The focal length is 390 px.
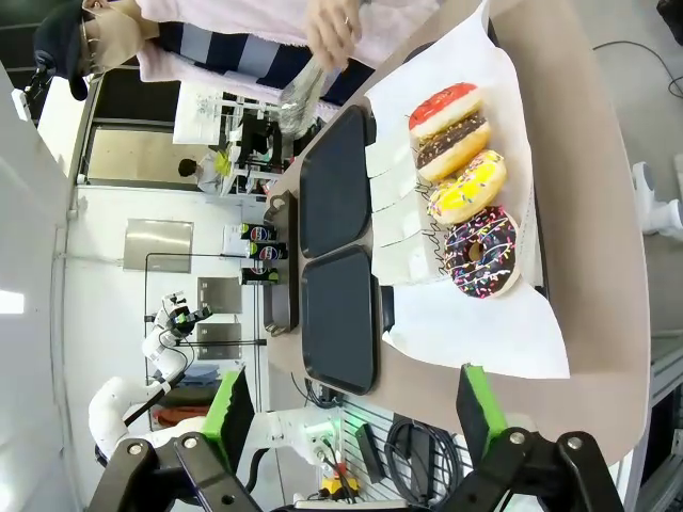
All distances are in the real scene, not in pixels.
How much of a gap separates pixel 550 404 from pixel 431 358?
167 millimetres

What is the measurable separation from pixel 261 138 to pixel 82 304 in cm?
244.4

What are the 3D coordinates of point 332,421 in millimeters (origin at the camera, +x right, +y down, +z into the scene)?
(-9, 408, 980)

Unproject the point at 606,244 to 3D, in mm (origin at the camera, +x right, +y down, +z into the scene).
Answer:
(223, -19, 266)

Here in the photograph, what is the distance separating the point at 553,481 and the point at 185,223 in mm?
4089

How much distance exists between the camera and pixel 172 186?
3.83 meters

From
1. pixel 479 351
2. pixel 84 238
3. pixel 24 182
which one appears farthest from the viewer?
pixel 84 238

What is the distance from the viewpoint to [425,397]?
0.48m

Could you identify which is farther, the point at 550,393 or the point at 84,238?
the point at 84,238

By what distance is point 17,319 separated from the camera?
2.42 meters

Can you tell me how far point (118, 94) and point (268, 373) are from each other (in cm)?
358.1

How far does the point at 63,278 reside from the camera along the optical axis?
3.31 m

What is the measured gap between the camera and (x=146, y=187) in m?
3.74

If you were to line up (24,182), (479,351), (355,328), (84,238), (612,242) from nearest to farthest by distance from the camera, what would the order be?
1. (612,242)
2. (479,351)
3. (355,328)
4. (24,182)
5. (84,238)

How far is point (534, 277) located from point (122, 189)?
421.8 centimetres

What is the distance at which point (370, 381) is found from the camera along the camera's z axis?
0.59m

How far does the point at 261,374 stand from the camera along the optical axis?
3.73 m

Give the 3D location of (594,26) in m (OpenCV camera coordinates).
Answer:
(0.827, -0.773, 0.863)

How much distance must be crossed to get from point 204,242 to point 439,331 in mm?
3709

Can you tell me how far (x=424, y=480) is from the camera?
1.981ft

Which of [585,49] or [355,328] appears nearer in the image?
[585,49]

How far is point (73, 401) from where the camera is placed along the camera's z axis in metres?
3.15

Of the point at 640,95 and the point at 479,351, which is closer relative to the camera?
the point at 479,351
